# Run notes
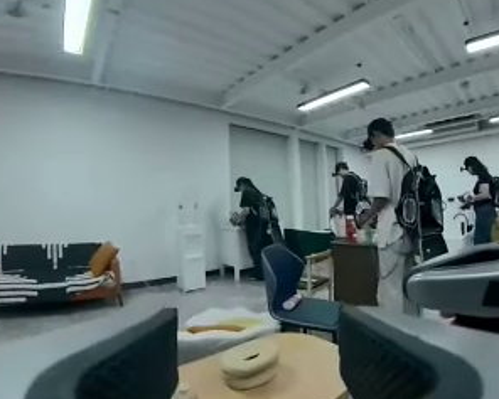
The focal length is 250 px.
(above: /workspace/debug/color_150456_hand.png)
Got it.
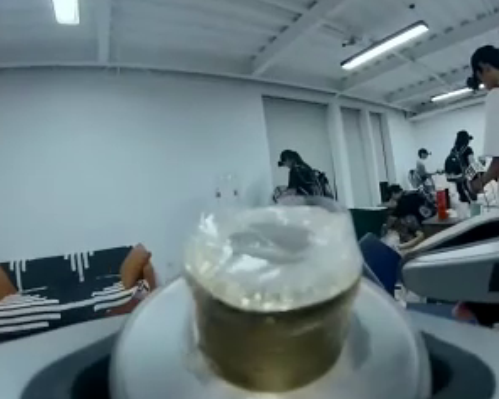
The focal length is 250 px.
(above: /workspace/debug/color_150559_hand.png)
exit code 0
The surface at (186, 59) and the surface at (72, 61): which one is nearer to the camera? The surface at (72, 61) is in front.
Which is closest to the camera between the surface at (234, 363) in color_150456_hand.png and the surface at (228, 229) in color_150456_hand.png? The nearer one is the surface at (234, 363) in color_150456_hand.png.
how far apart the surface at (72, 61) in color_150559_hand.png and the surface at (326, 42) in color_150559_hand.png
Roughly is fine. My estimate is 3.1 m.
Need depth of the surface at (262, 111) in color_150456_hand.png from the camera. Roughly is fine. About 4.5 m from the camera.
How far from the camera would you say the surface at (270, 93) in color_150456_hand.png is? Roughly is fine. Somewhere near 4.0 m.
